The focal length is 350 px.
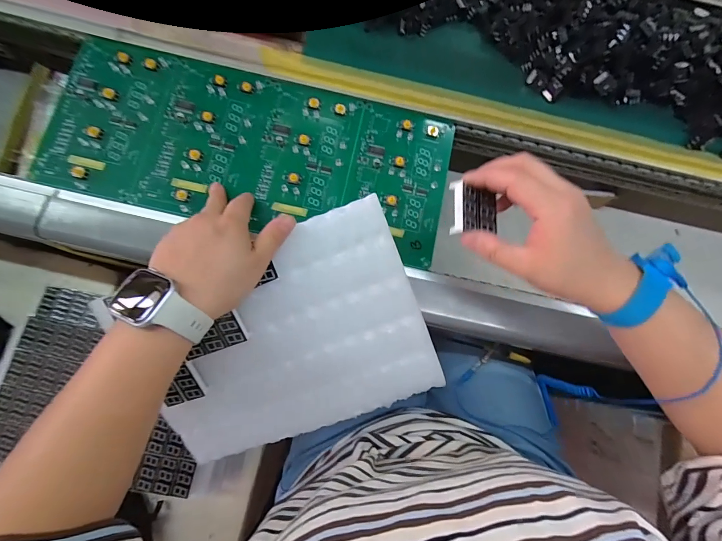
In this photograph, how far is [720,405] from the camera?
0.258 m

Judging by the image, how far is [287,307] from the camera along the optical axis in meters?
0.323

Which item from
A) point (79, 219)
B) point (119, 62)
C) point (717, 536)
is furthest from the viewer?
point (119, 62)

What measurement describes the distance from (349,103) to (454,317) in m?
0.250

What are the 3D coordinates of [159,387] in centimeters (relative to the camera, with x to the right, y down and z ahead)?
(-14.7, 8.6, 25.8)

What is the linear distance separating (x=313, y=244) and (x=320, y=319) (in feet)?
0.227

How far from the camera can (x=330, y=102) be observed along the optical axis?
1.235 feet

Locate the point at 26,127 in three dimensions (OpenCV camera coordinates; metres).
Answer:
(-0.412, -0.176, 0.435)

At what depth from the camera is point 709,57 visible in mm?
367

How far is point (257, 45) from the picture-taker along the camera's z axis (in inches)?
14.66

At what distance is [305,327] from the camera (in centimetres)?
32.8

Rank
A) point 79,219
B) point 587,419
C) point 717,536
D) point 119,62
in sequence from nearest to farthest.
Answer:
point 717,536
point 79,219
point 119,62
point 587,419

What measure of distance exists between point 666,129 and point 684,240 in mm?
185

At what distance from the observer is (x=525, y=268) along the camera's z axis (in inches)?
9.71

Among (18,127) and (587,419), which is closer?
(18,127)

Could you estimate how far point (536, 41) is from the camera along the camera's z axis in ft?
1.236

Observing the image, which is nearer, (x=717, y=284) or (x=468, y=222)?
(x=468, y=222)

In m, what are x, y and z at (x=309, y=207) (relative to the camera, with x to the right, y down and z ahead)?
(-0.052, -0.064, 0.357)

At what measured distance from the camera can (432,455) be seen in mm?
342

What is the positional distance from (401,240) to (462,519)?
9.12 inches

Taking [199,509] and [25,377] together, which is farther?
[199,509]

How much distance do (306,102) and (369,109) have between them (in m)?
0.067

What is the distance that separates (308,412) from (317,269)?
0.146 m
